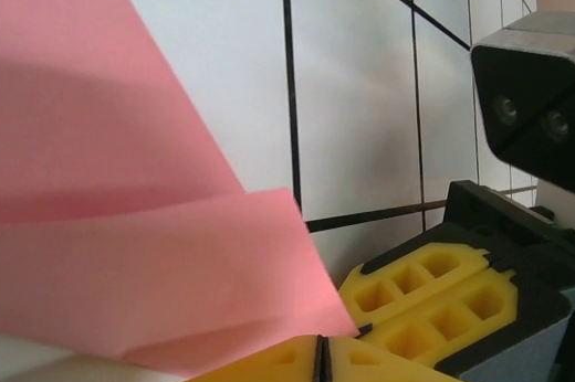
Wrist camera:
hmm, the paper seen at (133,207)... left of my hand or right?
left
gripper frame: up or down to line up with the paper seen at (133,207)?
up
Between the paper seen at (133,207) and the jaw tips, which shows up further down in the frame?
the jaw tips
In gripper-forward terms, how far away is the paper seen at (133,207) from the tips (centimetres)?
1.0
